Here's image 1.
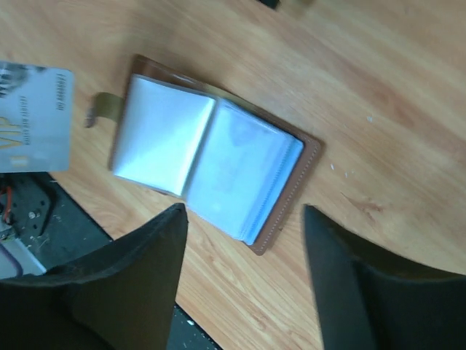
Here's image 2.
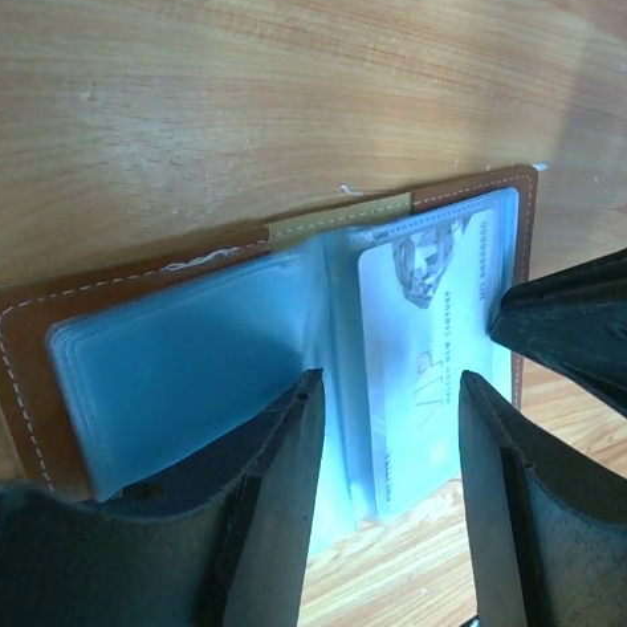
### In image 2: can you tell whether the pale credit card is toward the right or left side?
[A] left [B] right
[B]

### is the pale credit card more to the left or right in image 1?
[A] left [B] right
[A]

